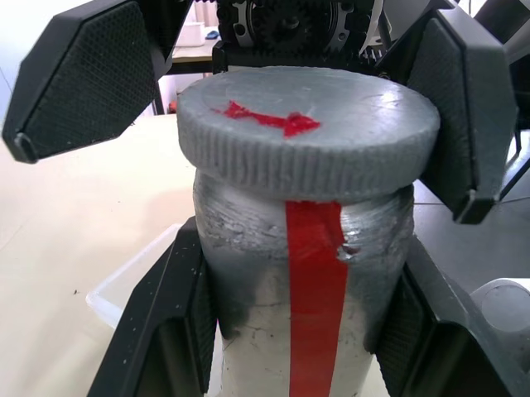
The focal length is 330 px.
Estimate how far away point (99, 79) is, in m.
0.068
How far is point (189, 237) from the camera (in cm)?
7.5
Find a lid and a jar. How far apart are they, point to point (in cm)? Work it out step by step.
Lid: at (309, 125), depth ~ 5.4 cm
Jar: at (307, 274), depth ~ 5.8 cm
Offset across the image ~ 2.6 cm
Depth offset = 5.8 - 5.4 = 0.4 cm
Distance = sqrt(offset across the image**2 + depth offset**2) = sqrt(2.6**2 + 0.4**2) = 2.6 cm
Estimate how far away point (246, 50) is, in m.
0.125
